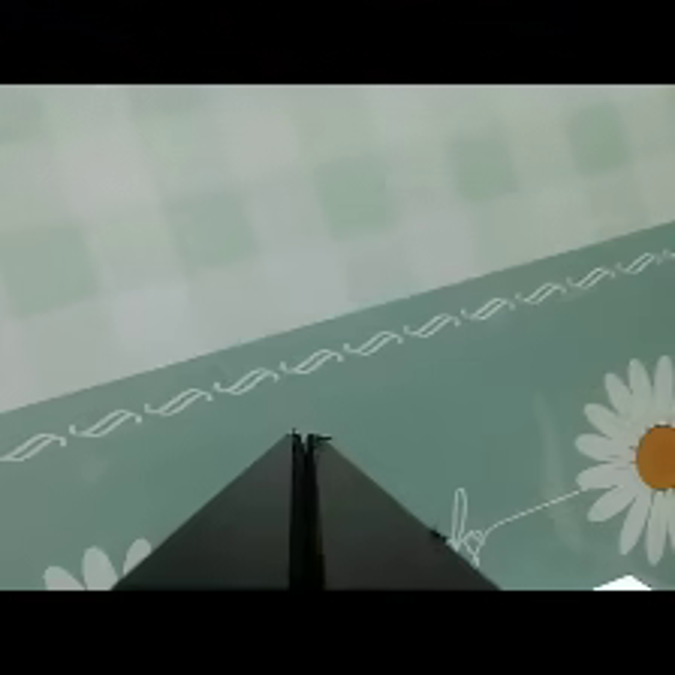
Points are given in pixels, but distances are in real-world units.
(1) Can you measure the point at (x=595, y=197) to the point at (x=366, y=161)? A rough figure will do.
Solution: 14 centimetres
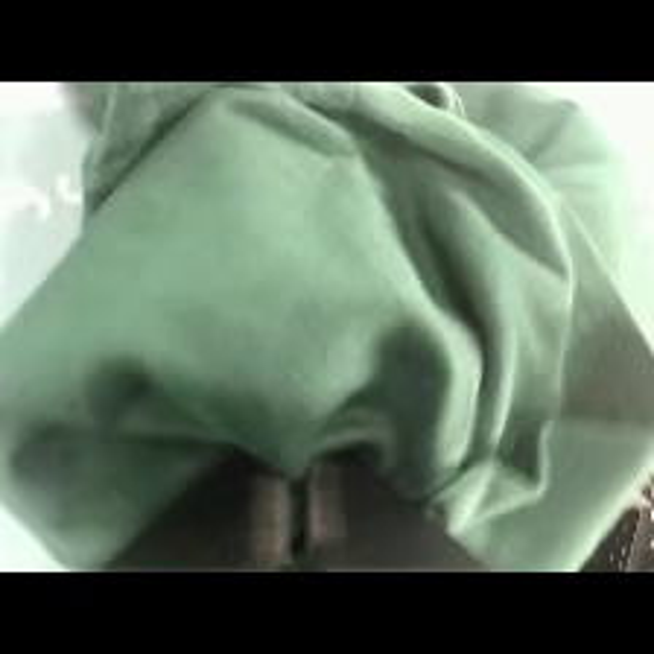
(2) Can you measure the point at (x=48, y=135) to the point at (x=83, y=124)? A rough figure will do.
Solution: 1 centimetre
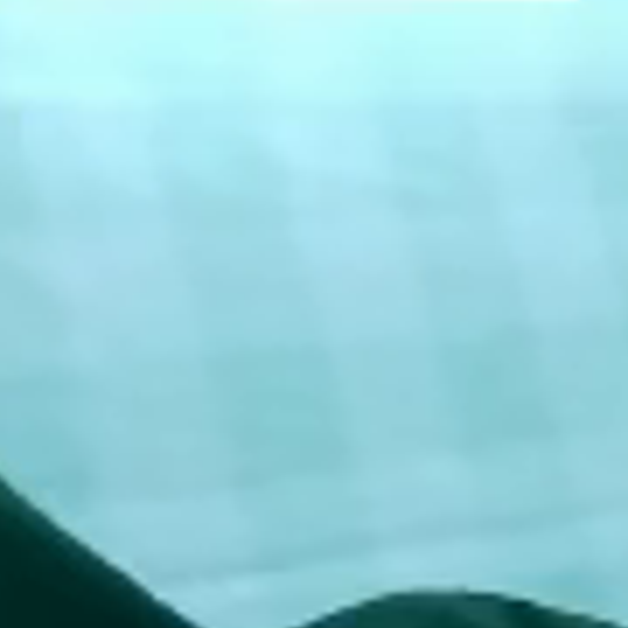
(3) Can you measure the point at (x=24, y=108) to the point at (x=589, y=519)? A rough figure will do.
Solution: 20 centimetres
